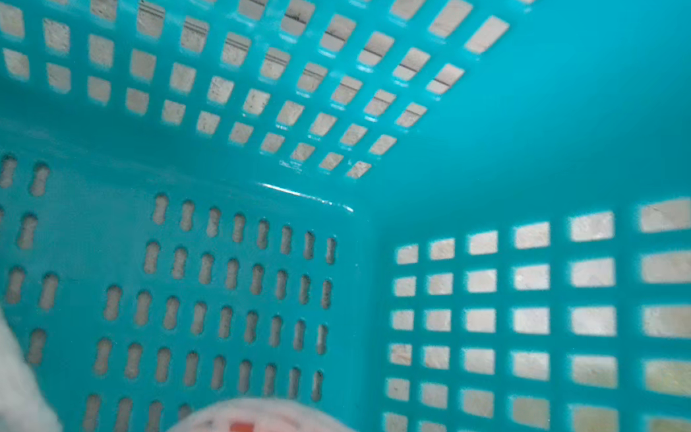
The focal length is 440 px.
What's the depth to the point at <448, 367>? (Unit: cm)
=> 13.5 centimeters.
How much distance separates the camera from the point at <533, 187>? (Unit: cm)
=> Around 12.8 centimeters.
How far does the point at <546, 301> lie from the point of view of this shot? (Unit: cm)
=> I'd estimate 11.9 centimeters.
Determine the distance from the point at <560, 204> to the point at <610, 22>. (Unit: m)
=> Roughly 0.038 meters.
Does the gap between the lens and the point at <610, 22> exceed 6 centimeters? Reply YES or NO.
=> YES
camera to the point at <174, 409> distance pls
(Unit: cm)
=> It's roughly 12.2 centimeters from the lens.
